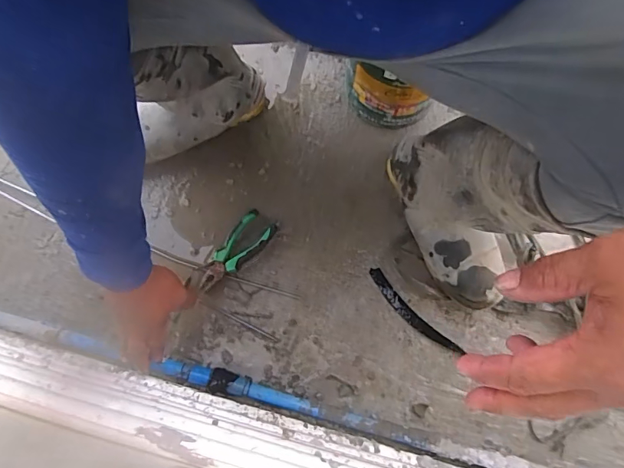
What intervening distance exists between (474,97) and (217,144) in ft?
1.609

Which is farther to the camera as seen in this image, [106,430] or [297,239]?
[297,239]

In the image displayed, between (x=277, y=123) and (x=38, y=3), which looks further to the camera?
(x=277, y=123)

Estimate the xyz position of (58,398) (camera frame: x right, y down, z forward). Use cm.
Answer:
(-25.0, 16.2, 43.2)

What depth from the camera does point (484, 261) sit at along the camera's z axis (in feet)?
2.183

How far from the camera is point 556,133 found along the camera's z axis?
0.344 meters

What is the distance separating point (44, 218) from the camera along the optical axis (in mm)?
758

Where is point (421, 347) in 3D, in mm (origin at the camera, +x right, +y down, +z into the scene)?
(172, 180, 691)

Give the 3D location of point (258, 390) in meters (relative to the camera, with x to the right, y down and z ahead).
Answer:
(-0.077, 0.225, 0.630)

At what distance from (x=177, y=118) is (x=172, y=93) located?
0.382 ft

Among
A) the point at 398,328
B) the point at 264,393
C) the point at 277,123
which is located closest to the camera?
the point at 264,393

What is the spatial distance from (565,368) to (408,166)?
45.4 cm

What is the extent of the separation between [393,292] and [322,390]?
192mm

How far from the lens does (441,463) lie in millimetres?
597

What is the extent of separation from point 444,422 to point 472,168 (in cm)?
39.6

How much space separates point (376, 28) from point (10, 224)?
725mm

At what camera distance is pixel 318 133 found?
789mm

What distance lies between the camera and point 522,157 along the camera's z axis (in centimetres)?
43.5

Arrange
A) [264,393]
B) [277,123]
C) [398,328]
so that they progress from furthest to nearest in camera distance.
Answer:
[277,123], [398,328], [264,393]

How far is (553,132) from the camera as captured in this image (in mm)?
347

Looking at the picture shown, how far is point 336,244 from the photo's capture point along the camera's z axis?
73.8cm

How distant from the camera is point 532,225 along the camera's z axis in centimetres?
50.9

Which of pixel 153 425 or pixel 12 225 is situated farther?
pixel 12 225
